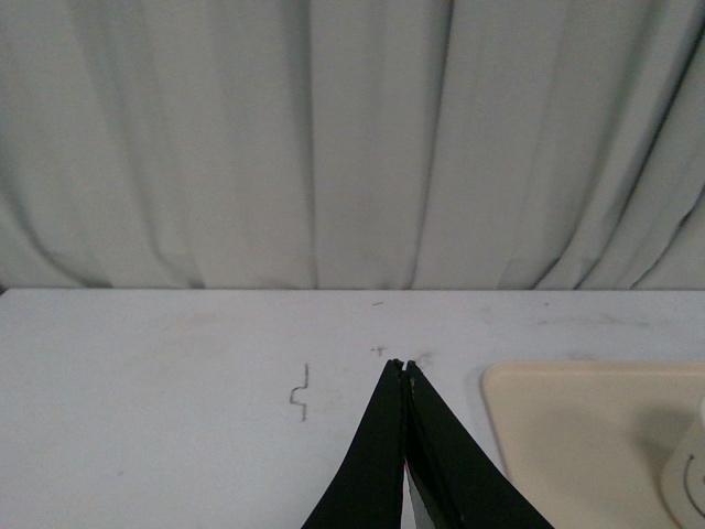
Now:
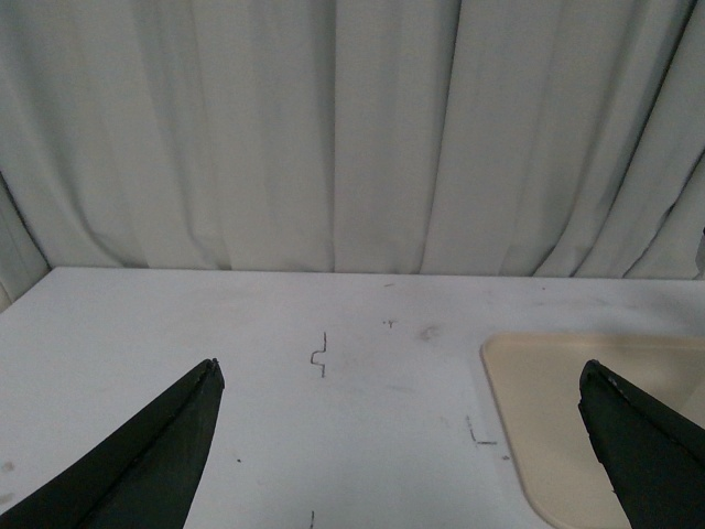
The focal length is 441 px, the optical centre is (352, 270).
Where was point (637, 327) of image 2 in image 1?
[650, 349]
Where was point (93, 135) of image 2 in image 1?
[35, 145]
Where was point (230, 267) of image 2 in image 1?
[203, 285]
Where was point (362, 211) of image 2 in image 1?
[347, 225]
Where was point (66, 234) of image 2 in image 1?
[16, 254]
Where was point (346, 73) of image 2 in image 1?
[323, 72]
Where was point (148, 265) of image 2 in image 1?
[111, 284]
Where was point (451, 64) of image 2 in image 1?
[444, 60]
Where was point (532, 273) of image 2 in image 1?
[533, 287]
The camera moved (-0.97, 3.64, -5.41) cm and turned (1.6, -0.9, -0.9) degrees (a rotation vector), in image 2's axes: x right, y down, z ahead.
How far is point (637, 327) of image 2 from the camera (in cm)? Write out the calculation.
In image 1: (650, 349)
Lens distortion: small
Corrected for the turn = (650, 349) rotated by (-1.6, 0.9, 0.9) degrees = (661, 368)
Disparity in y = 368 - 327 = 41 px
Pixels from centre = 368 - 270 = 98 px
Depth = (focal length * move down - pixels from centre * move ahead) / disparity = (441 * 3.64 - 98 * (-5.41)) / 41 = (1605.24 - (-530.18)) / 41 = 2135.42 / 41 = 52.1 cm
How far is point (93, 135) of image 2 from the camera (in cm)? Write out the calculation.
In image 1: (35, 145)
Lens distortion: small
Corrected for the turn = (35, 145) rotated by (-1.6, 0.9, 0.9) degrees = (50, 155)
Disparity in x = 50 - 93 = -43 px
Pixels from centre = 50 - 352 = -302 px
Depth = (focal length * move right - pixels from centre * move ahead) / disparity = (441 * (-0.97) - (-302) * (-5.41)) / (-43) = (-427.77 - 1633.82) / (-43) = -2061.59 / (-43) = 47.9 cm
